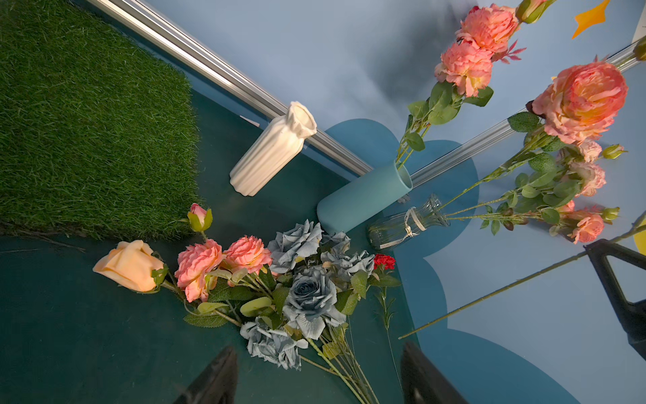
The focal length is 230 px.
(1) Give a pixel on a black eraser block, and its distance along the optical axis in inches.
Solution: no black eraser block in view
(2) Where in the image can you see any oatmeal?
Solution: no oatmeal visible
(3) Let me check the distance from pixel 150,261 to the grey-blue roses at 307,293. Answer in inches. Roughly is fine.
Solution: roughly 7 inches
(4) i need the depth for pixel 481,53
Answer in inches. Roughly is fine.
Solution: roughly 12 inches
